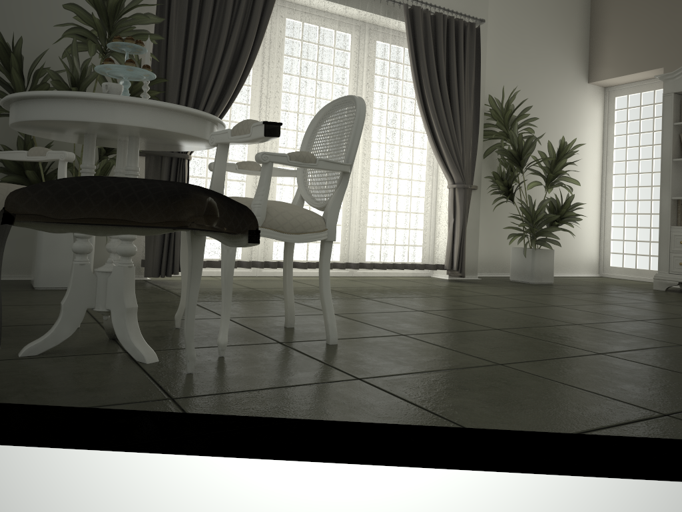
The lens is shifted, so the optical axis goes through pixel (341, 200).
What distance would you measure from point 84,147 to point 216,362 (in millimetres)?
861

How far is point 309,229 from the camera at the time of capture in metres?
2.27

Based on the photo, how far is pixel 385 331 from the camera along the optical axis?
108 inches

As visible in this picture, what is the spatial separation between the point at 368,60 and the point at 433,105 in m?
0.75

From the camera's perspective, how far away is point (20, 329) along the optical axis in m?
2.35

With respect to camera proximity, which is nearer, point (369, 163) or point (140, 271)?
point (140, 271)

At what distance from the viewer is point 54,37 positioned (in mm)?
4156

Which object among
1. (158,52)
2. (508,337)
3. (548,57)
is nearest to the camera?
(508,337)

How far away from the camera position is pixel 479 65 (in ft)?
19.6

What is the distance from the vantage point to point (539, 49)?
7180 millimetres

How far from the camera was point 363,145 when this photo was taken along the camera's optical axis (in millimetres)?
5370

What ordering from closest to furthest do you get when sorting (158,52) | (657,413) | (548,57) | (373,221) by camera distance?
(657,413), (158,52), (373,221), (548,57)

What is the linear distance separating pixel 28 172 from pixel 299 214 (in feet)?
7.23

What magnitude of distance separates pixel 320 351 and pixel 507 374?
0.68 m

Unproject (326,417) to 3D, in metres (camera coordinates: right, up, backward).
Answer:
(-0.04, -0.54, -1.46)

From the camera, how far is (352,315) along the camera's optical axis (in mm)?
3189

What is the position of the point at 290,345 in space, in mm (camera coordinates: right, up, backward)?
(-200, -568, -2310)

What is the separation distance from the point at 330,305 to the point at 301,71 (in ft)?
10.2

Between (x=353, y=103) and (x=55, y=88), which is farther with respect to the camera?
(x=55, y=88)

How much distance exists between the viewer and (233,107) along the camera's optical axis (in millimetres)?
4758

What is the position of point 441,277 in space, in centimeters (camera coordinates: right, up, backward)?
(104, -79, -608)

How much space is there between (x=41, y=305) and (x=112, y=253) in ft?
3.69
